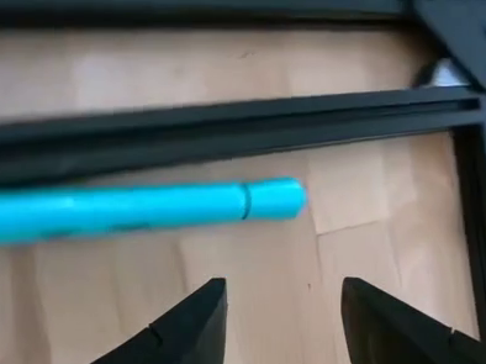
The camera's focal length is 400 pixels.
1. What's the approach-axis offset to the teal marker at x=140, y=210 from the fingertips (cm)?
3.9 cm
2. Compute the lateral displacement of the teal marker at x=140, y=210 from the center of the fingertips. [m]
0.044 m to the left
